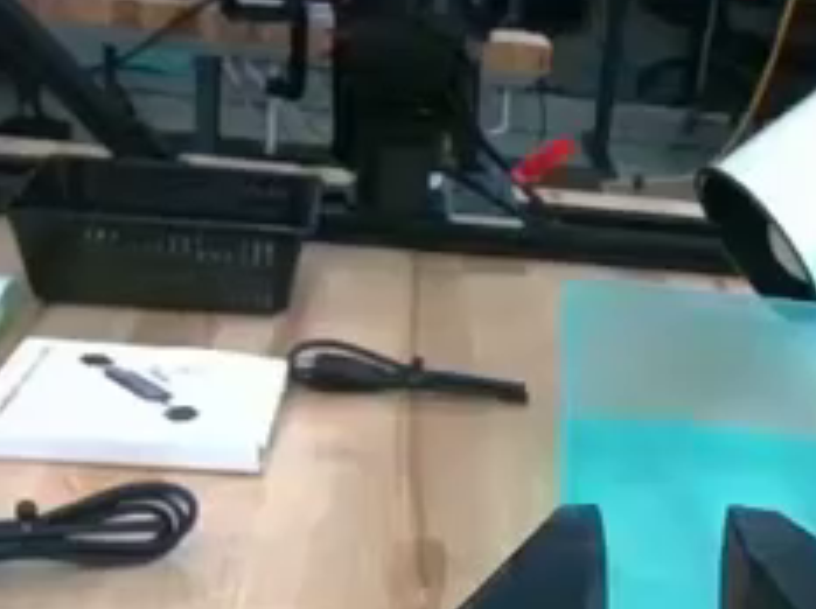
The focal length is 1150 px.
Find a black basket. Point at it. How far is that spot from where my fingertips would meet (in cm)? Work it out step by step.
Where the fingertips would meet: pixel (687, 566), depth ≈ 10.9 cm
Black basket: pixel (148, 236), depth ≈ 58.0 cm
Forward = object depth − fingertip depth = 58.0 − 10.9 = 47.1 cm
Right of the fingertips ≈ -22.8 cm
Down from the fingertips ≈ -8.8 cm
Total distance = √(forward² + right² + down²) = √(47.1² + (-22.8)² + (-8.8)²) = 53.1 cm
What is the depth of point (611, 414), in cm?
54.7
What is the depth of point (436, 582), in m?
0.41
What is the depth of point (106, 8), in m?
1.59
